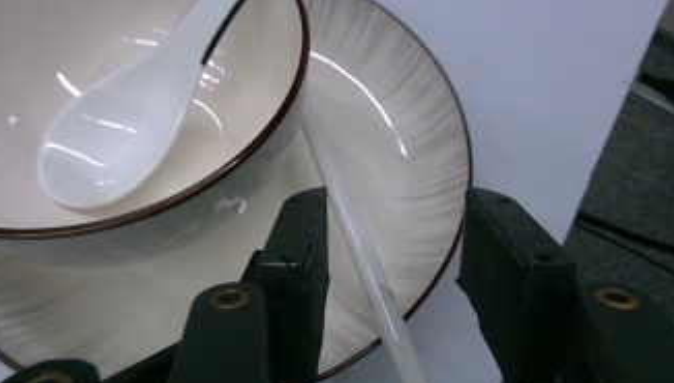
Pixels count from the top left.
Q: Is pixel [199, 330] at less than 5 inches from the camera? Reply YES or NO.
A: YES
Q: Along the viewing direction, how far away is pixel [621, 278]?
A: 35.2 inches.
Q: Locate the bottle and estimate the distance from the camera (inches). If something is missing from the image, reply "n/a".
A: n/a
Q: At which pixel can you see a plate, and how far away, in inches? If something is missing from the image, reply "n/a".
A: [408, 156], 7.2 inches
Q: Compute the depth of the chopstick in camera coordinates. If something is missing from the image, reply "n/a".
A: About 6.0 inches from the camera.
